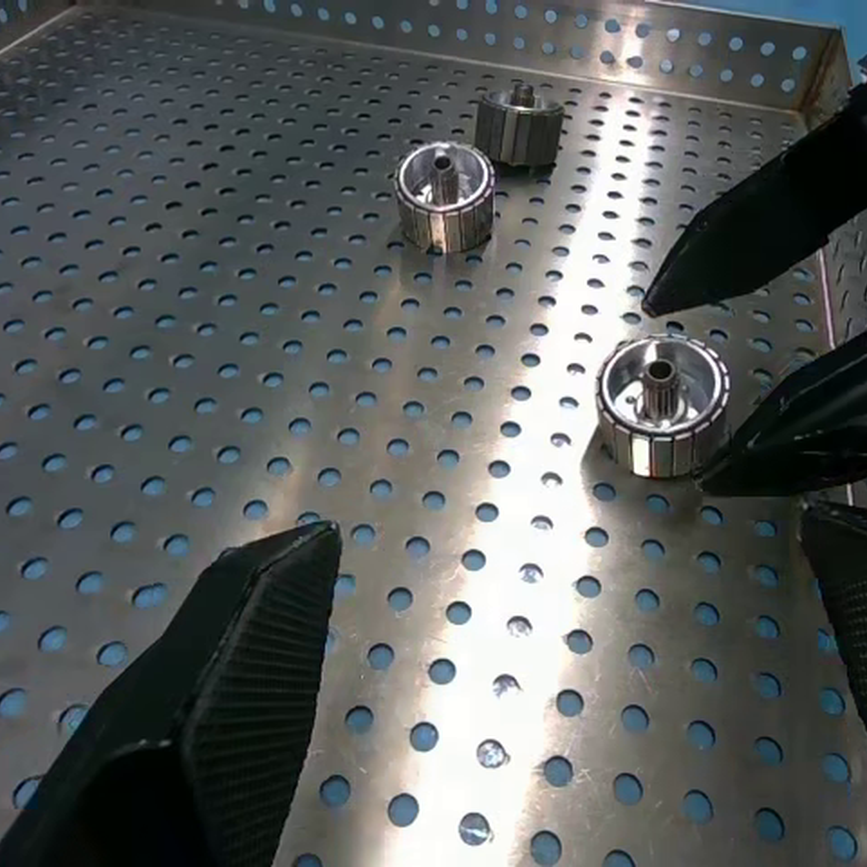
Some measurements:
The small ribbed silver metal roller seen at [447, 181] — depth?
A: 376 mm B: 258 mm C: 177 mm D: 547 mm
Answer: B
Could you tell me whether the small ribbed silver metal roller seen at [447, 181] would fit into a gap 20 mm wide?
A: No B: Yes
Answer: A
